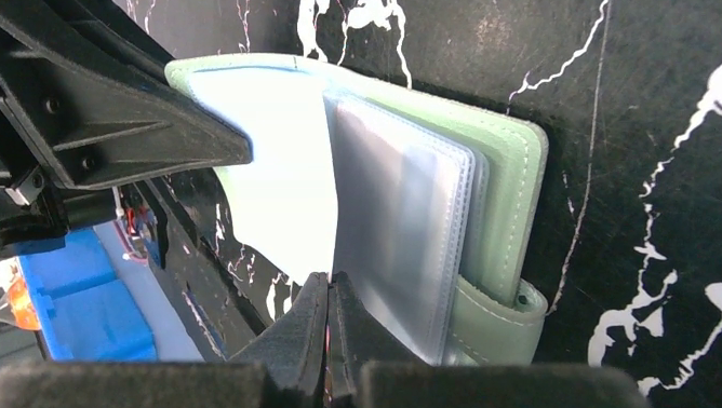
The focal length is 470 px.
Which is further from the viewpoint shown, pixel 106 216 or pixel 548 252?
pixel 106 216

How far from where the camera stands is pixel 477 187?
0.387 ft

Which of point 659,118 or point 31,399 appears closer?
point 31,399

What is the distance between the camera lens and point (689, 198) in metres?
0.091

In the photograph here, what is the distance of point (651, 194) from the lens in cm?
9.6

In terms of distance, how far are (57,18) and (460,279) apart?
16.6 centimetres

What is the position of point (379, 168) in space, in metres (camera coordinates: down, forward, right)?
(-0.010, 0.140, 0.005)

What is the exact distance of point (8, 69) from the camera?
16.1 cm

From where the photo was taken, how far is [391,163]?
13.6cm

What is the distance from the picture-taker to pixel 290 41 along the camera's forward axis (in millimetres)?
177

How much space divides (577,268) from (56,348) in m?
0.626

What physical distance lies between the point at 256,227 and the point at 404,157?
11.4 centimetres

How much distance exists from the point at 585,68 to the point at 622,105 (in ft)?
0.035

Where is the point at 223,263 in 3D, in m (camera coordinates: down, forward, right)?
(0.039, 0.302, -0.091)

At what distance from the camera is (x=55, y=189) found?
0.400m

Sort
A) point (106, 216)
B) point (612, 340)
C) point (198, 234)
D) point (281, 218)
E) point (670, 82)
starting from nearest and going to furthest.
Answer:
1. point (670, 82)
2. point (612, 340)
3. point (281, 218)
4. point (198, 234)
5. point (106, 216)

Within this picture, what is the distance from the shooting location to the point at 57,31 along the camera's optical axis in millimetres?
162

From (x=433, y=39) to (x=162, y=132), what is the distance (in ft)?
0.407

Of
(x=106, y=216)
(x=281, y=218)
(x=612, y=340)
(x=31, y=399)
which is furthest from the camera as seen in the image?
(x=106, y=216)

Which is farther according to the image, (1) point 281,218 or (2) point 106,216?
(2) point 106,216

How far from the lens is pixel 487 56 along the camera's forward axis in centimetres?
11.6

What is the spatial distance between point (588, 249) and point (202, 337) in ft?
1.146

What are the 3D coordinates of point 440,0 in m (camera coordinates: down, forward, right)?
(-0.052, 0.121, 0.020)
